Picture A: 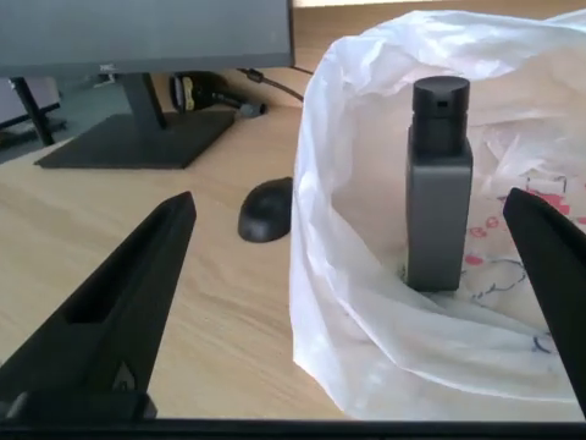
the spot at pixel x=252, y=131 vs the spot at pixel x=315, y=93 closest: The spot at pixel x=315, y=93.
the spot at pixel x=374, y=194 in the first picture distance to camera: 37.7 centimetres.
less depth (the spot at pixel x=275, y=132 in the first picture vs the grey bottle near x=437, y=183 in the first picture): The grey bottle near x=437, y=183 in the first picture.
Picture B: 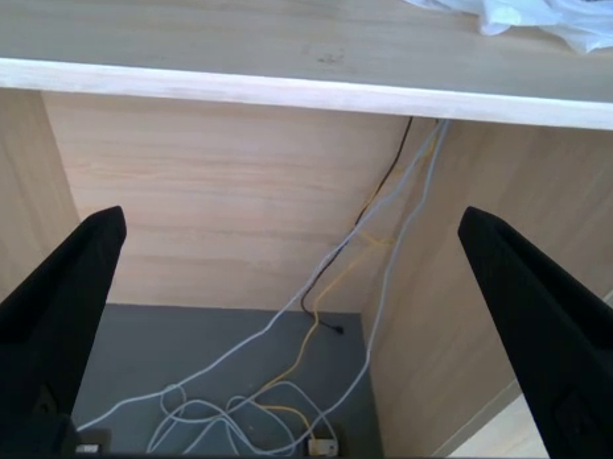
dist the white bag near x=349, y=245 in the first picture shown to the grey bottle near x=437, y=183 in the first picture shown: 6.4 centimetres.
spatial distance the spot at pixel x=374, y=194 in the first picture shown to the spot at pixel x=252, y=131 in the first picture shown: 28.0 centimetres.
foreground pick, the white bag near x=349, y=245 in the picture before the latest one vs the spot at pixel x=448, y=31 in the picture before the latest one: The white bag near x=349, y=245 in the picture before the latest one.
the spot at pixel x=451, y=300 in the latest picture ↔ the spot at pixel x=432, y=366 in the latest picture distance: 14.5 centimetres.
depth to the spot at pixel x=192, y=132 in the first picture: 59.9 centimetres.
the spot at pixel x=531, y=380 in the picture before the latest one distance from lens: 19.0 centimetres.
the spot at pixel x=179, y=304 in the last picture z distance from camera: 125.1 centimetres.
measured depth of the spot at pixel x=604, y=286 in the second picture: 50.6 centimetres.
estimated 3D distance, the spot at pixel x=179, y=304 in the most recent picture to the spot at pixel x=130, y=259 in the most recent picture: 21.9 centimetres.
